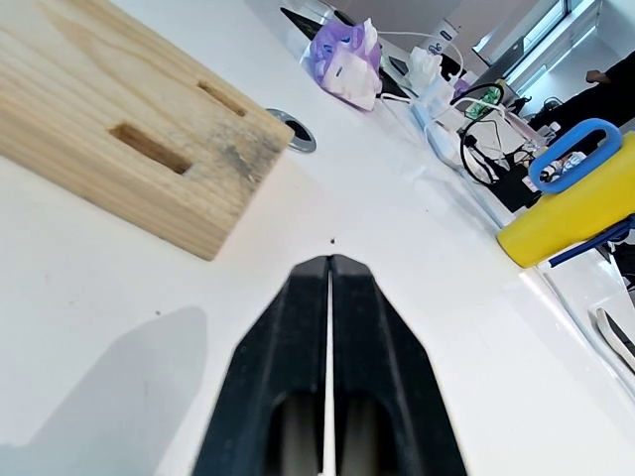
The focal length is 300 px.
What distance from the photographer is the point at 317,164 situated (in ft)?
0.95

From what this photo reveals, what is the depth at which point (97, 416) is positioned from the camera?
3.83 inches

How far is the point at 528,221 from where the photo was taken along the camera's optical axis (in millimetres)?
422

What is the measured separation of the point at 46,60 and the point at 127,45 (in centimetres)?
5.7

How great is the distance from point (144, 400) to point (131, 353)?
0.02 meters

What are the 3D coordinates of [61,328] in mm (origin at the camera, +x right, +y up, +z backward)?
(-92, -27, -106)

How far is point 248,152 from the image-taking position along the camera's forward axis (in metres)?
0.19

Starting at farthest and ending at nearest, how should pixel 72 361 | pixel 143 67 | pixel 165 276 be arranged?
pixel 143 67, pixel 165 276, pixel 72 361

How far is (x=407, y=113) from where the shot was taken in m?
0.66

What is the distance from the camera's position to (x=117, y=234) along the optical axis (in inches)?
5.47

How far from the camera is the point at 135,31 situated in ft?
0.63

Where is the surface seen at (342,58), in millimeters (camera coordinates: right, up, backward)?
(29, 266, -412)

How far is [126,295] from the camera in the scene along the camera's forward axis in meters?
0.13

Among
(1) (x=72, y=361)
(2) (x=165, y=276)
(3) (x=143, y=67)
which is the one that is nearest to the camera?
(1) (x=72, y=361)

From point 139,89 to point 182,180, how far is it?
65 millimetres

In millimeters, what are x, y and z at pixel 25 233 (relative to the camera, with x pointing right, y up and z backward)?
(-117, 8, -118)

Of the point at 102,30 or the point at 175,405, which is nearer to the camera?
the point at 175,405

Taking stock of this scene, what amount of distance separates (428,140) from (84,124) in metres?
0.59

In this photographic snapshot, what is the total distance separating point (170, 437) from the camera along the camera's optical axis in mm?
106

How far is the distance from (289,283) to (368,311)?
2.3 cm

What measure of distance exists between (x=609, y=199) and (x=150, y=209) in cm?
47.6

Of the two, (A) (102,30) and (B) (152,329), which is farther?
(A) (102,30)

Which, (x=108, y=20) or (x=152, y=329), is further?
(x=108, y=20)
